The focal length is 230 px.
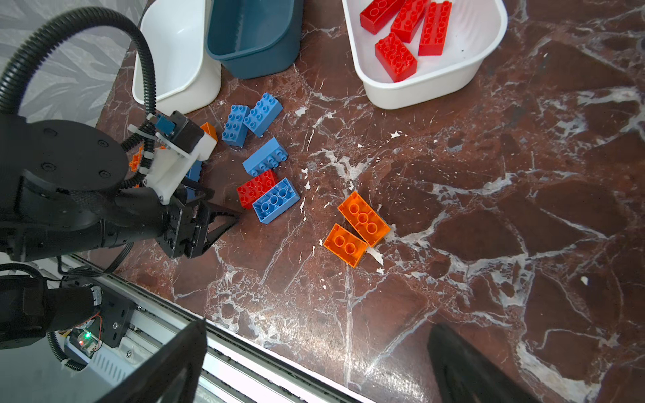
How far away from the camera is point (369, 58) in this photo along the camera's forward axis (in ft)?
1.157

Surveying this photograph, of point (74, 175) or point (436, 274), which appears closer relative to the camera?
point (74, 175)

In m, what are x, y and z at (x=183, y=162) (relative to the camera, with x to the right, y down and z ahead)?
(-0.147, -0.044, 0.257)

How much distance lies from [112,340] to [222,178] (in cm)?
31.4

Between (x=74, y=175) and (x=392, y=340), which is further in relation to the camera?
(x=392, y=340)

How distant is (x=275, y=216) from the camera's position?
0.336 metres

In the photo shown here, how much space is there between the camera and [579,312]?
221mm

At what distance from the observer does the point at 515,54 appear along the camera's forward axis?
292mm

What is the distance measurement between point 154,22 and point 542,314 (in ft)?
2.565

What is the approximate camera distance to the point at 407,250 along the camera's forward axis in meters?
0.281

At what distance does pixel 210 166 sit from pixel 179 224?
0.182 m

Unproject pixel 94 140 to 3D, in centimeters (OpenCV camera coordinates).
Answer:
(-17.2, -4.6, 17.8)

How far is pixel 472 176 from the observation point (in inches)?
10.89

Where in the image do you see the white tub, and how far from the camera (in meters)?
[429,94], 0.291 meters

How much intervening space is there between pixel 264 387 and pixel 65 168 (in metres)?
0.304

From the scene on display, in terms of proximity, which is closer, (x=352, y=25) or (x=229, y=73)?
(x=352, y=25)

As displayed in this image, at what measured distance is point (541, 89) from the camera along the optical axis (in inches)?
10.81

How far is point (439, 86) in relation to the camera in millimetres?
278
